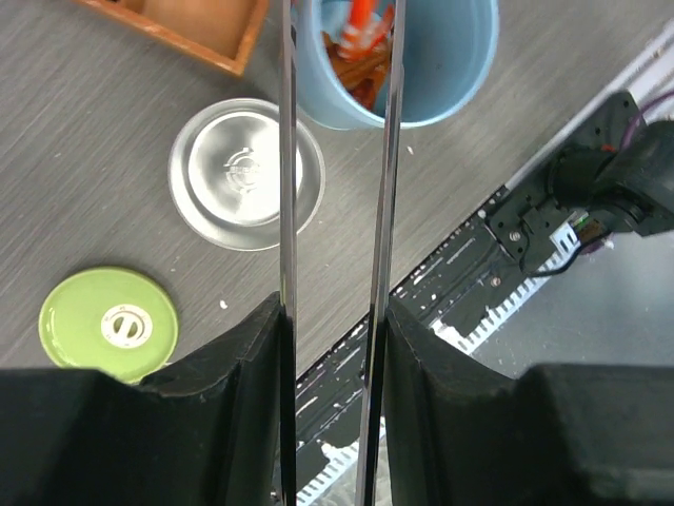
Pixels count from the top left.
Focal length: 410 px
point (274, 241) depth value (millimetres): 368
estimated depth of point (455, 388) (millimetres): 64
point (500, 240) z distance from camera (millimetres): 439
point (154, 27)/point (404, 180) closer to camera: point (154, 27)
